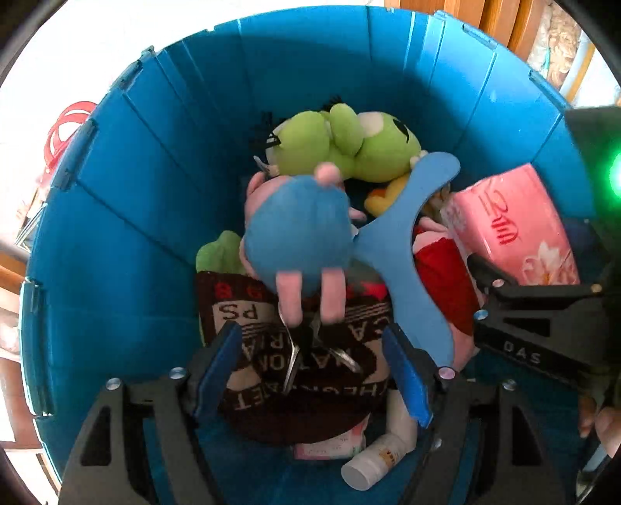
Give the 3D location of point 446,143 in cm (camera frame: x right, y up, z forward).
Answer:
(19.5, 17.1, 27.1)

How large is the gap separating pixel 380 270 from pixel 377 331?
0.194ft

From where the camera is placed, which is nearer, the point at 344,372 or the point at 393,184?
the point at 344,372

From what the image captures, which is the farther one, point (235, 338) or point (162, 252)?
point (162, 252)

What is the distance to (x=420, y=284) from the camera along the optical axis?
0.197 m

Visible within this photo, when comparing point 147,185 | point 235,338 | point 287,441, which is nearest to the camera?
point 235,338

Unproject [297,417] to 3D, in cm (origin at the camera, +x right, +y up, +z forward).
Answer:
(-1.2, -15.0, 19.6)

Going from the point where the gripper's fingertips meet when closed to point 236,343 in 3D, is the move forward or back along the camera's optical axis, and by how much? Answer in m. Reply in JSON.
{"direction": "back", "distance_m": 0.023}

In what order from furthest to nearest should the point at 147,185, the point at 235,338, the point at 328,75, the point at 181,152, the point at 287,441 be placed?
the point at 328,75 > the point at 181,152 > the point at 287,441 > the point at 147,185 > the point at 235,338

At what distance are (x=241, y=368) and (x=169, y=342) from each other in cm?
6.3

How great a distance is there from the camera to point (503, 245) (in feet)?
0.370

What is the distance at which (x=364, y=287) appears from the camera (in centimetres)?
22.4

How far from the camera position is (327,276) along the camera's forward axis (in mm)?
176

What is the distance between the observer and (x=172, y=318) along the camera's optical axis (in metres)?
0.162

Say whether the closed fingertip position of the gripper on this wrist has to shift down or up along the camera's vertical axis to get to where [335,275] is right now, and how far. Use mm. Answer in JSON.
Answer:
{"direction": "up", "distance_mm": 25}

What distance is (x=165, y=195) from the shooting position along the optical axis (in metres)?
0.183

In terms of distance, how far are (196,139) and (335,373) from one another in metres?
0.316

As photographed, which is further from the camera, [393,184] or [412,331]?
[393,184]

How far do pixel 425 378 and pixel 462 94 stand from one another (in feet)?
1.066

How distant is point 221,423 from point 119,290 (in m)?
0.144

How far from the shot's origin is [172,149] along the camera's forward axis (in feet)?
0.648

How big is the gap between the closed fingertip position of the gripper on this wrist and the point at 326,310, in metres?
0.047

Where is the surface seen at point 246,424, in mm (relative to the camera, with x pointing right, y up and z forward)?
(-57, -145, 173)

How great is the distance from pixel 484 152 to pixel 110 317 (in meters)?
0.382

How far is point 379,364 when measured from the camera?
8.08 inches

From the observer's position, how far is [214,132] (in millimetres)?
298

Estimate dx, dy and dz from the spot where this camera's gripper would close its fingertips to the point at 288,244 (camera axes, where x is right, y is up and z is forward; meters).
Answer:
(-0.015, 0.047, 0.038)
